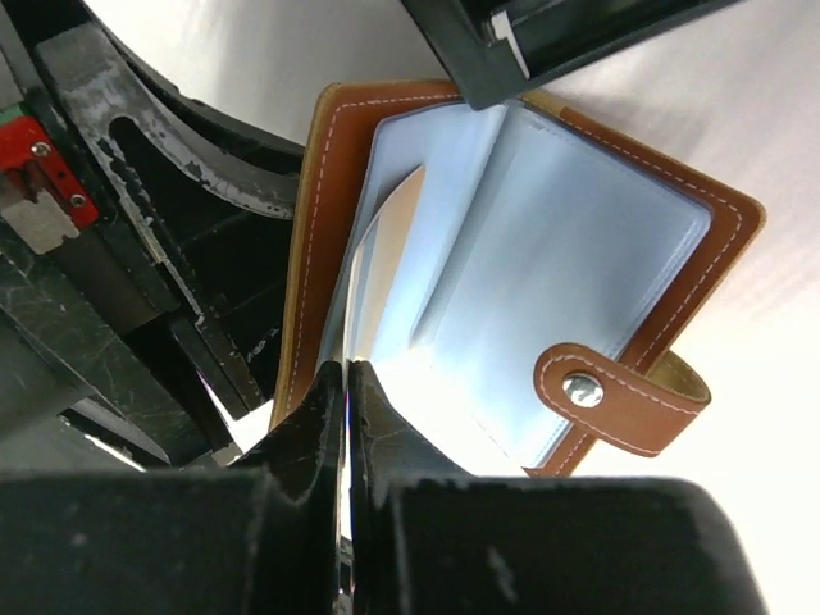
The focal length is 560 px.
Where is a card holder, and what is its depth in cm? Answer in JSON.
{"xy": [627, 265], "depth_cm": 14.8}
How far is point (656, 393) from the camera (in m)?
0.140
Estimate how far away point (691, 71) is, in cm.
14.8
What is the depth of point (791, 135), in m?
0.148
